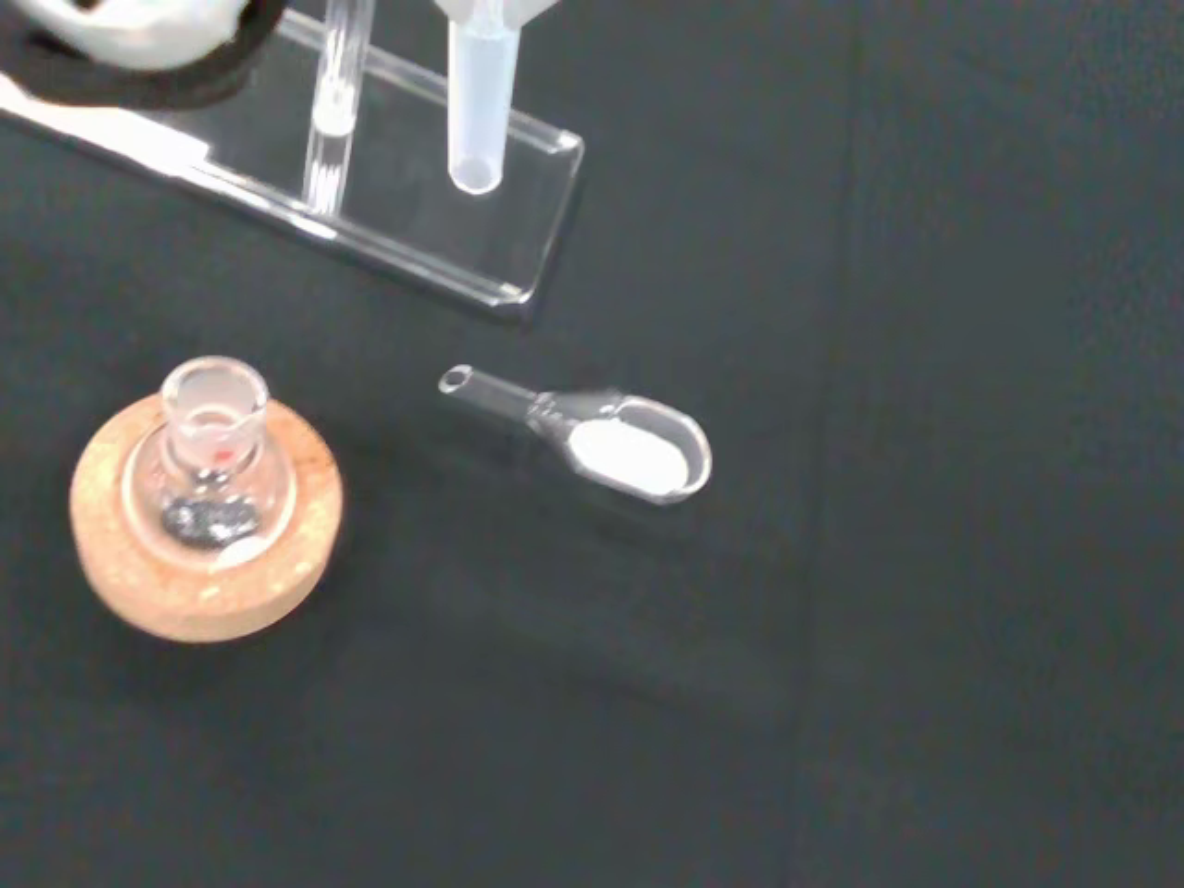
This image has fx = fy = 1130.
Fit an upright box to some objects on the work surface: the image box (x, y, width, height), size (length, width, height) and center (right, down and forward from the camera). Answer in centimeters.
- glass weighing funnel: [438, 364, 274, 141]; [10.5, 3.1, 2.3]; [-0.6, -0.4, 42.8] cm

